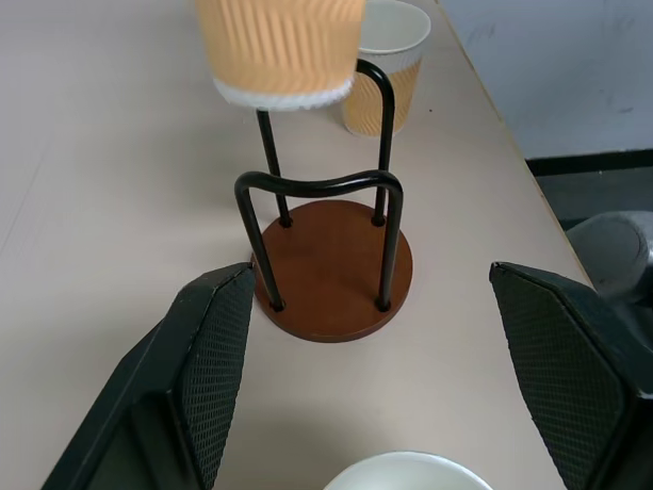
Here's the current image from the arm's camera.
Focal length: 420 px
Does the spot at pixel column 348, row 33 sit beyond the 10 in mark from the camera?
No
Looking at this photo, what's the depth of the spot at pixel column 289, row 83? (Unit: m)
It's 0.149 m away.
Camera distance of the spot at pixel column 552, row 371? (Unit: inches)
Somewhere near 3.0 in.
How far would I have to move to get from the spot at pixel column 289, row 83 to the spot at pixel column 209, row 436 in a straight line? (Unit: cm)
About 11.9 cm.
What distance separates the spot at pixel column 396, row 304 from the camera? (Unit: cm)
Its depth is about 25.3 cm.
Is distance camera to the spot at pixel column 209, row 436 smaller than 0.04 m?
No
